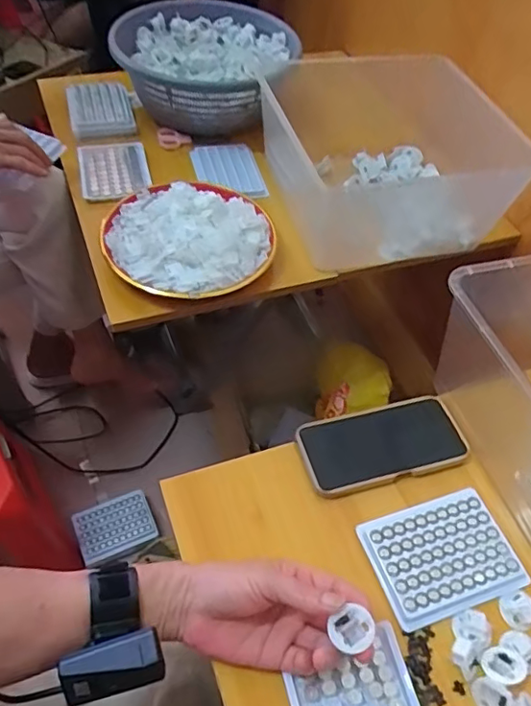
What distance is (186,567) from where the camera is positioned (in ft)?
1.410

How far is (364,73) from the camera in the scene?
784 mm

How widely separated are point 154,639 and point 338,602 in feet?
0.439

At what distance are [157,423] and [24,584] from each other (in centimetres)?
66.0

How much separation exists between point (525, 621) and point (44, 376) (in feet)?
2.892

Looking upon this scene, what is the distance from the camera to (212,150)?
2.574 ft

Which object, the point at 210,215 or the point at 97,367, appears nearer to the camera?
the point at 210,215

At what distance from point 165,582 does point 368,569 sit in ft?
0.585

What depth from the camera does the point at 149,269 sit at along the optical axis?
63.0 centimetres

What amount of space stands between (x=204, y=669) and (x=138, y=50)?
71.4 cm

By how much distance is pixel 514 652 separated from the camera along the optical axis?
0.434 meters

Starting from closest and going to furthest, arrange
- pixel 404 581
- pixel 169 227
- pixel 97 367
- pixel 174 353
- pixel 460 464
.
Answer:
pixel 404 581
pixel 460 464
pixel 169 227
pixel 97 367
pixel 174 353

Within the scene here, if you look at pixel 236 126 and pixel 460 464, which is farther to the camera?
pixel 236 126

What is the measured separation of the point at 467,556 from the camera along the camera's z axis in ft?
1.586

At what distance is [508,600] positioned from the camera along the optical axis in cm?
46.7

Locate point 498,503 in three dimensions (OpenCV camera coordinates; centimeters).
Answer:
(22.4, 14.4, 52.9)

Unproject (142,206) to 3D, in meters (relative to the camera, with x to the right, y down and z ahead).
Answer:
(-0.150, -0.177, 0.679)

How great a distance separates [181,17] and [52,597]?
0.709 meters

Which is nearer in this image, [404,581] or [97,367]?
[404,581]

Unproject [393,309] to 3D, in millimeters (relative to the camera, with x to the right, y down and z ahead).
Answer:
(292, -99, 1282)

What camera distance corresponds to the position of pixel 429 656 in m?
0.443

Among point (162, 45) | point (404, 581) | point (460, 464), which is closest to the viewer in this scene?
point (404, 581)

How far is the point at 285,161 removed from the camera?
0.729 meters
